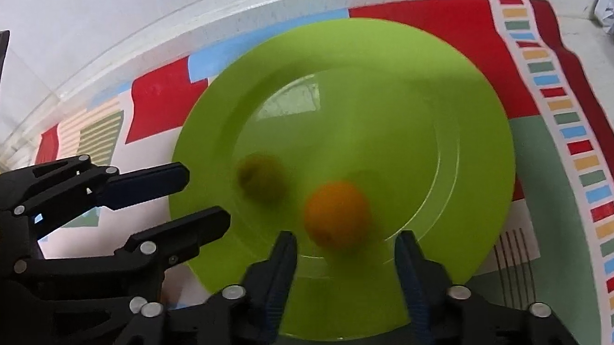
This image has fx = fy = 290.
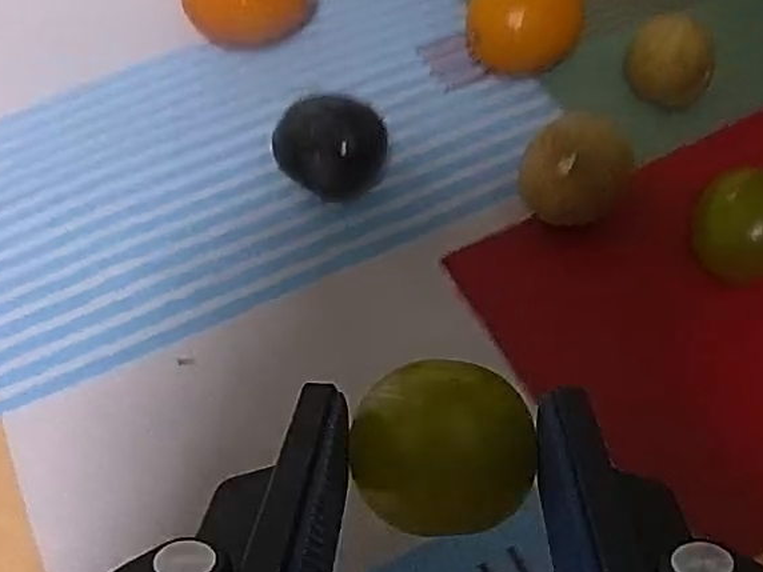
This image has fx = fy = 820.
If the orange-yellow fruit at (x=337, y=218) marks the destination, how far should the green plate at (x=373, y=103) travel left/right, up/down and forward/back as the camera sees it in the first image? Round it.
2 cm left / 7 cm down / 5 cm back

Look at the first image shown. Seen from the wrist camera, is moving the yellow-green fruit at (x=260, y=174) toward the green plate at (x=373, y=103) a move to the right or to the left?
right

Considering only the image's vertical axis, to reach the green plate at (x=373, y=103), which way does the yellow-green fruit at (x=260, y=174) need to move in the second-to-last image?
up

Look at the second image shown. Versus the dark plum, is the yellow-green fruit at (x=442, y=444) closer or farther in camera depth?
closer

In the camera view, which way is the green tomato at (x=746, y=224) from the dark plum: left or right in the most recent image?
right

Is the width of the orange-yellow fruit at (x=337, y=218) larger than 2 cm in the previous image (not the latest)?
yep

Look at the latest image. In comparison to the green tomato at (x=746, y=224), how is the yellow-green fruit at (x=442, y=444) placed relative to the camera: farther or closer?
closer

